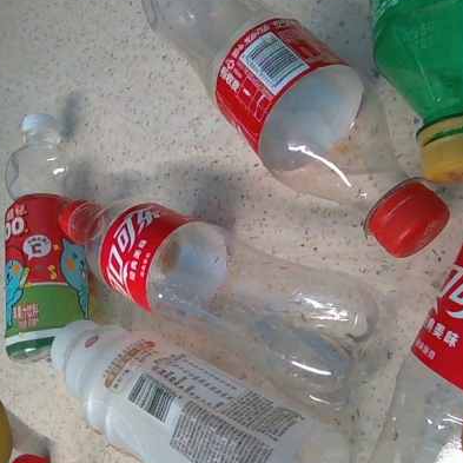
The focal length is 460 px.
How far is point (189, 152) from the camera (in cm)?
32.5
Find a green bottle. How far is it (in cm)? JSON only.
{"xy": [452, 22], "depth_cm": 17.1}
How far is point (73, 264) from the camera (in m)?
0.350
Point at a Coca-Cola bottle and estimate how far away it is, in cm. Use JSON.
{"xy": [305, 323], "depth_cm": 19.5}
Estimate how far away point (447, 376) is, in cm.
15.1
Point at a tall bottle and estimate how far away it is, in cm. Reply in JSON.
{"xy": [305, 111], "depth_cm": 20.3}
